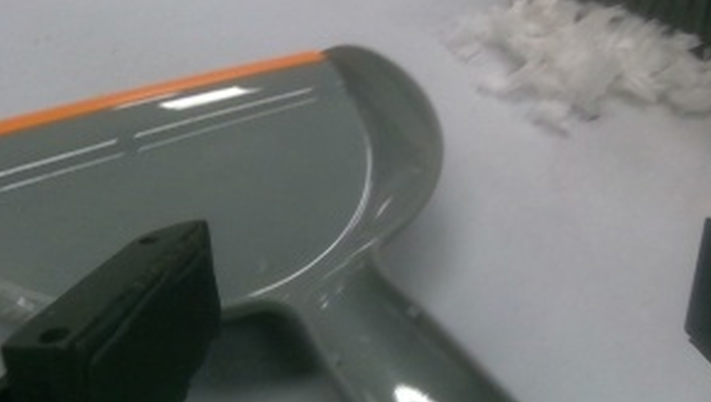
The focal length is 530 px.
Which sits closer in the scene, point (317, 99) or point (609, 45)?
point (317, 99)

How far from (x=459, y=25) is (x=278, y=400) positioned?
250 millimetres

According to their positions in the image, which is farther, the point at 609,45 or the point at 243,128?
the point at 609,45

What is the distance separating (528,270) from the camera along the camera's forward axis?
184 millimetres

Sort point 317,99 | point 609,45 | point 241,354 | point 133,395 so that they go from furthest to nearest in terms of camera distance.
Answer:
1. point 609,45
2. point 317,99
3. point 241,354
4. point 133,395

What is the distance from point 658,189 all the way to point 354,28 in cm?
18.2

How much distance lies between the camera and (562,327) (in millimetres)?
168

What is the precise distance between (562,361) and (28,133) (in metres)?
0.208

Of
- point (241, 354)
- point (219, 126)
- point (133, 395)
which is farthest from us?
point (219, 126)

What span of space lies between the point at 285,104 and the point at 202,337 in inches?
6.65

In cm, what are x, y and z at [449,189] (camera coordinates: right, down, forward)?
(3.8, -0.4, 21.2)

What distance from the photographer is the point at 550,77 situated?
28.3cm

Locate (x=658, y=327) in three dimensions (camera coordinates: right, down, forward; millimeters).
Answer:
(102, 43, 170)

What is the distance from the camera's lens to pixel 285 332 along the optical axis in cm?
16.0

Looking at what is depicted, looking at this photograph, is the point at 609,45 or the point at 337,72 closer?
the point at 337,72

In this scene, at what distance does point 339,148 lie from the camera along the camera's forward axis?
0.223m

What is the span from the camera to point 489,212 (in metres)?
0.204

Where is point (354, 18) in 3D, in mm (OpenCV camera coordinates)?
(0, -107, 312)

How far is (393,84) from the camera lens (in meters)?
0.226

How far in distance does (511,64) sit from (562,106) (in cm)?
4.3

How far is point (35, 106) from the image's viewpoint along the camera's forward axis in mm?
230

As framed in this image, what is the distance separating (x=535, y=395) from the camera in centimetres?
15.0

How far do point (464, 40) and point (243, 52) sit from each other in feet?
0.409
